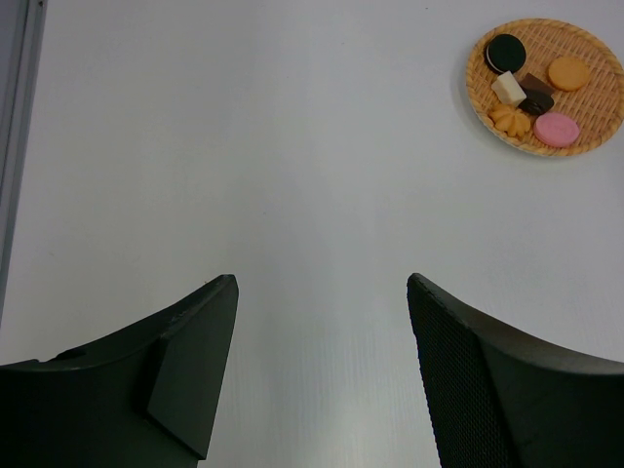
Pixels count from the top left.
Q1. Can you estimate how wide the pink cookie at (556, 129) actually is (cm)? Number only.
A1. 4.4

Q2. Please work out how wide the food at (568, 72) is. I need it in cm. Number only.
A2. 4.3

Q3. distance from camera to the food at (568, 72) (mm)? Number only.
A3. 422

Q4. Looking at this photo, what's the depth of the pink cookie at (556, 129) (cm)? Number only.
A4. 39.9

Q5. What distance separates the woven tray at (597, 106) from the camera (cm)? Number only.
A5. 41.5

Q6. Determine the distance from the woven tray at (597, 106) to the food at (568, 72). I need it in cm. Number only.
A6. 4.9

